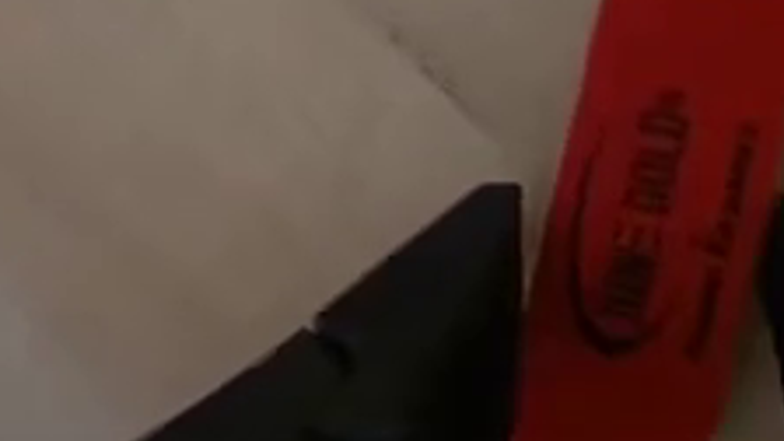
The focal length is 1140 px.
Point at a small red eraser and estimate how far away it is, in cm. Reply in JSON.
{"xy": [659, 218], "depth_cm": 10.0}
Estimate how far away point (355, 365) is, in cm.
7.0
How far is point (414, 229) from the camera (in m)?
0.113
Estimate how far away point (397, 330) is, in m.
0.074
